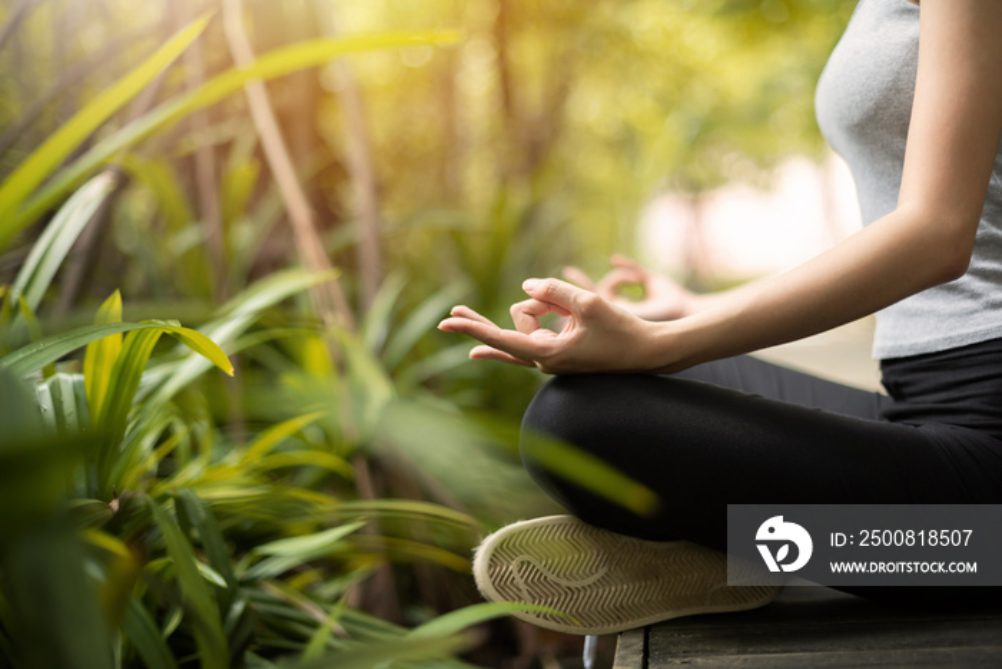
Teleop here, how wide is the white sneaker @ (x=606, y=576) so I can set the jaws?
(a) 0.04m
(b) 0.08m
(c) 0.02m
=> b
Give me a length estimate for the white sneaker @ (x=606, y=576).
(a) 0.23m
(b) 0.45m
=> a
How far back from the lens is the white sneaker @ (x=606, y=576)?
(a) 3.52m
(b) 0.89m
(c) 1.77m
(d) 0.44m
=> b
